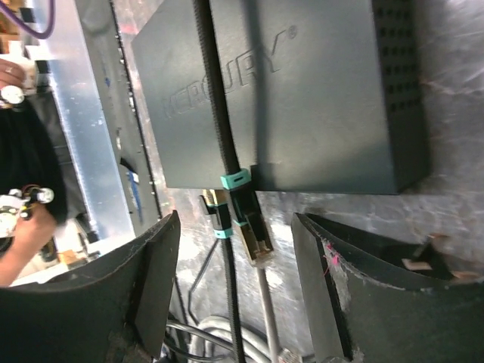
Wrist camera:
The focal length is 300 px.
Compared with the jaws, the dark grey box at 321,72 is off to the right.
